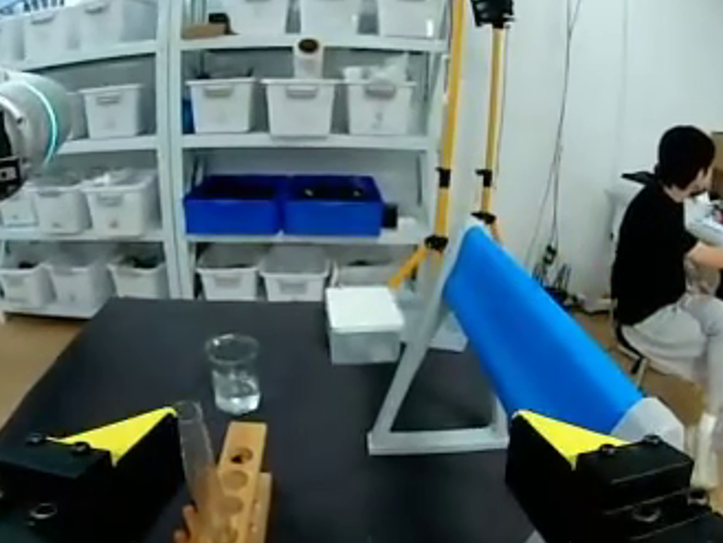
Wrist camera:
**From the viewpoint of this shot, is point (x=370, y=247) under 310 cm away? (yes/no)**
yes

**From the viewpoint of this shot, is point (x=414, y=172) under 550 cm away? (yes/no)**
yes

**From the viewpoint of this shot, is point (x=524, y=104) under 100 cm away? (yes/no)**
no

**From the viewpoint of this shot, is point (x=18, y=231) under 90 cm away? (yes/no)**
no

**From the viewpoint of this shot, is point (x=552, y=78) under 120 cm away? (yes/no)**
no

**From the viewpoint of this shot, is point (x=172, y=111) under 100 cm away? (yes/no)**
no

